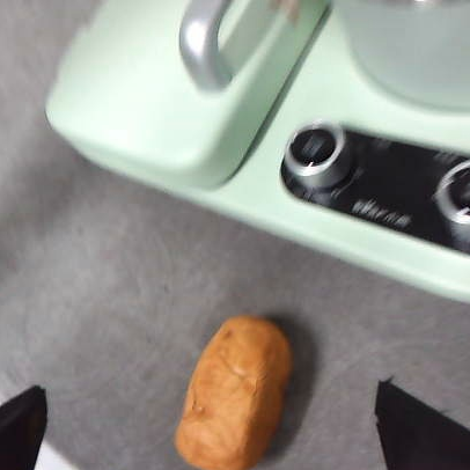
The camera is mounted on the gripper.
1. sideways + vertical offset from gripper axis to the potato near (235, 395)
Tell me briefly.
Go 1.3 cm to the right and 9.2 cm down.
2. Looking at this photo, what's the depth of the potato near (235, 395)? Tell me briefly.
Somewhere near 28.5 cm.
